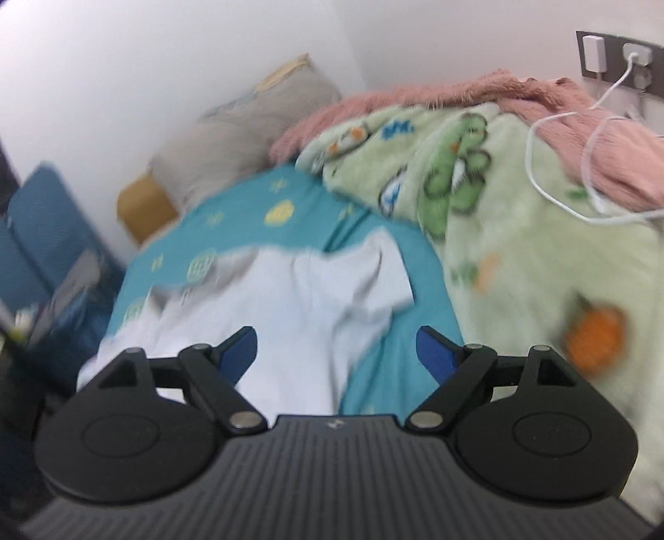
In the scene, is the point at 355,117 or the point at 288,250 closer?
the point at 288,250

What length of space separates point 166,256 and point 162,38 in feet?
2.75

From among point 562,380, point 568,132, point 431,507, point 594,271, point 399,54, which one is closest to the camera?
point 431,507

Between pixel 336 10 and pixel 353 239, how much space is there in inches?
41.58

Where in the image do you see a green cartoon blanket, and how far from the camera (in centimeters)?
(519, 233), 24.5 centimeters

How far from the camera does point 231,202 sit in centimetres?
81.0

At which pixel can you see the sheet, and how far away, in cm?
(249, 216), 71.1 cm

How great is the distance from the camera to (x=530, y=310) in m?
0.21

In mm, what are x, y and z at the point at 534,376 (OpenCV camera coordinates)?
(53, 32, 66)

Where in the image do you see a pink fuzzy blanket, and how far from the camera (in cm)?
(581,137), 22.8 cm

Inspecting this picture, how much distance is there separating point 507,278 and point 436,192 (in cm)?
18.1

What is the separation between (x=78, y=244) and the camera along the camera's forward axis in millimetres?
972

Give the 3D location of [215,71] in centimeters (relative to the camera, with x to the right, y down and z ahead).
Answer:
(-45.5, -69.0, 93.6)

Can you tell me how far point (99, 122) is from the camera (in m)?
0.84

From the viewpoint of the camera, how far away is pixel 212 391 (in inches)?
2.56

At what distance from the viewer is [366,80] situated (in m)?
1.14

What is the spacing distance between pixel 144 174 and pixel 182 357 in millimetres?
1220

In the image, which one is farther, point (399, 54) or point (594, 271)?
point (399, 54)

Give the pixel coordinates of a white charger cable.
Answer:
[562, 205]

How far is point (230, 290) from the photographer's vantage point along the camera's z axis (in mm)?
478

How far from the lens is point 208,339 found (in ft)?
1.29
